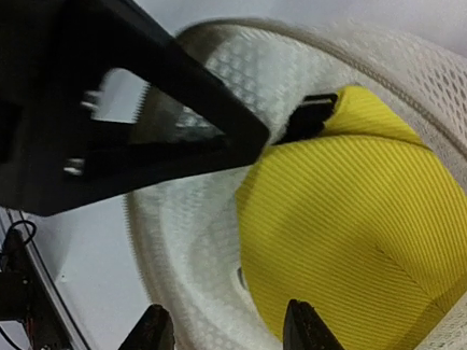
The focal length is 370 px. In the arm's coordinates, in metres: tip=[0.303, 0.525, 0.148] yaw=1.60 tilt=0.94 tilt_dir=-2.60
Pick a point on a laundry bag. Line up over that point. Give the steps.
Laundry bag: at (207, 231)
Where the gripper would land: (310, 296)
Offset right in the picture ~ -0.031 m
Offset up in the picture ~ 0.029 m
Picture right, in the arm's axes = (cos(yaw), sin(yaw)) = (cos(1.60), sin(1.60)) = (-0.029, 1.000)
Picture up, in the arm's axes = (-sin(yaw), cos(yaw)) = (-1.000, -0.029)
Move = offset right * picture right + offset up * picture up = -0.031 * (-0.029, 1.000) + 0.029 * (-1.000, -0.029) = (-0.028, -0.032) m
Target = tip + move = (0.303, 0.525) + (-0.028, -0.032) = (0.275, 0.493) m
Length of the move = sqrt((-0.028)**2 + (-0.032)**2) = 0.043 m
Lined up before moving (within 0.02 m)? 0.043 >= 0.02, so no
